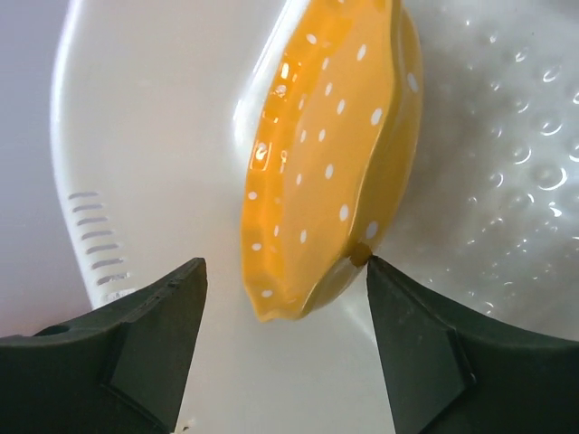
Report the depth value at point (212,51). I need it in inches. 11.0 in.
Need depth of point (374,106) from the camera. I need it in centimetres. 12.8 cm.
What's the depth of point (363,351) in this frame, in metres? 0.244 m.
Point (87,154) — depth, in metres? 0.255 m.
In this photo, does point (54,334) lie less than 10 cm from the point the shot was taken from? Yes.
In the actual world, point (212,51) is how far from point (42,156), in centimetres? 23.6 cm.
